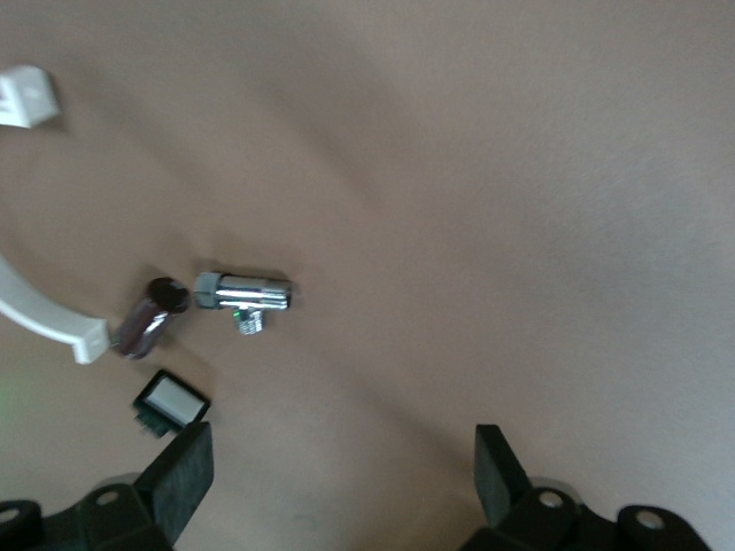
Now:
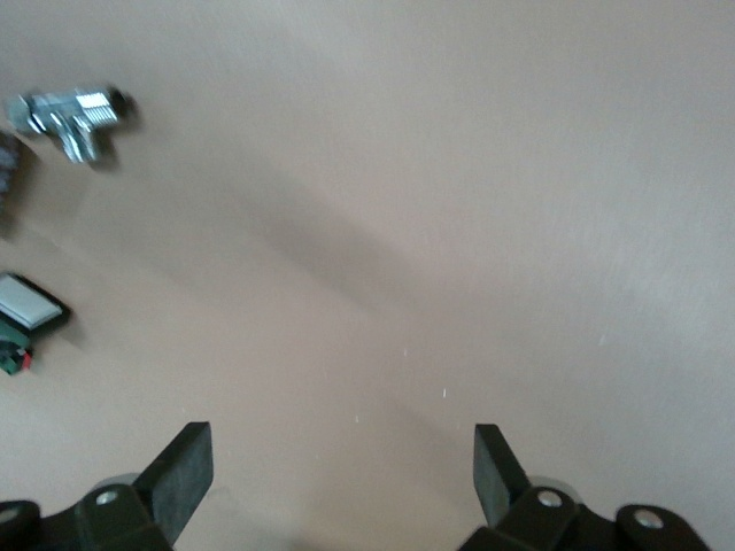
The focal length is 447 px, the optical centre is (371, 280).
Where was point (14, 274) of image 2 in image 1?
[167, 373]
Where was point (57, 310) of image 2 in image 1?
[201, 404]
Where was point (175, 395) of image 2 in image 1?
[283, 461]
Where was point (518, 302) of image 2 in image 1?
[559, 462]
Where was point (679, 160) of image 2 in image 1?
[709, 413]
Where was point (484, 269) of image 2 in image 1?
[542, 441]
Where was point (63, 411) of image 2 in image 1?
hidden
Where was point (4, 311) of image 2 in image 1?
[169, 414]
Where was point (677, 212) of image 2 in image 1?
[693, 440]
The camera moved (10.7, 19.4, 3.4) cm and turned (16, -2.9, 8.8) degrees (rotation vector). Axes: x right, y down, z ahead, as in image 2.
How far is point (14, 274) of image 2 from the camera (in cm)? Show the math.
In image 1: (167, 373)
Lens distortion: small
With the camera's turn undone = (167, 373) rotated by (-16, 2.9, -8.8) degrees = (200, 544)
Parallax in y = 544 - 274 = 270 px
Pixels from centre = 544 - 280 = 264 px
Depth = (focal length * move down - pixels from centre * move ahead) / parallax = (447 * 19.4 - 264 * 3.4) / 270 = (8671.8 - 897.6) / 270 = 7774.2 / 270 = 28.8 cm
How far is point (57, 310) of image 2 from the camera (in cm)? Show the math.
In image 1: (201, 404)
Lens distortion: small
With the camera's turn undone = (201, 404) rotated by (-16, 2.9, -8.8) degrees = (239, 577)
Parallax in y = 577 - 310 = 267 px
Pixels from centre = 577 - 280 = 297 px
Depth = (focal length * move down - pixels from centre * move ahead) / parallax = (447 * 19.4 - 297 * 3.4) / 267 = (8671.8 - 1009.8) / 267 = 7662 / 267 = 28.7 cm
